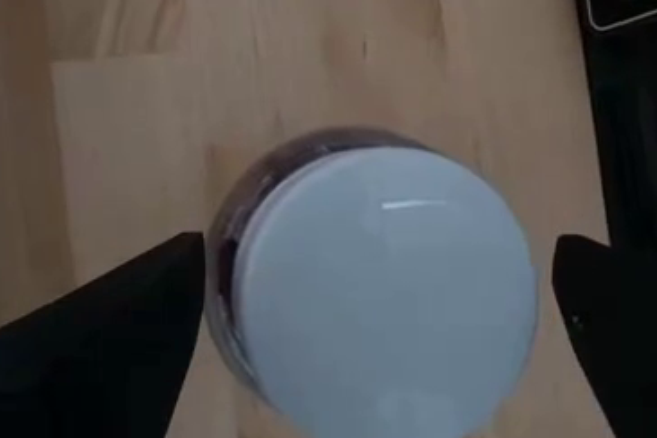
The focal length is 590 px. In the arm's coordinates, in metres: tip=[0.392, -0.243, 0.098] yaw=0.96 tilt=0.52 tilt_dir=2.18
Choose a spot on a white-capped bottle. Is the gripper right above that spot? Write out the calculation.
White-capped bottle: at (375, 307)
Going straight down, the gripper lands at: (390, 266)
Gap right in the picture ≈ -0.006 m
Gap up in the picture ≈ -0.005 m
Picture right, in the arm's axes = (cos(yaw), sin(yaw)) = (cos(0.96), sin(0.96)) = (0.574, 0.819)
Picture up, in the arm's axes = (-sin(yaw), cos(yaw)) = (-0.819, 0.574)
Move = gap right × picture right + gap up × picture up = -0.006 × (0.574, 0.819) + (-0.005) × (-0.819, 0.574) = (0.001, -0.008) m
Goal = tip + move = (0.392, -0.243) + (0.001, -0.008) = (0.393, -0.251) m
Length of the move = √(0.001² + (-0.008)²) = 0.008 m
Lined up (within 0.02 m)? 0.008 < 0.02, so yes
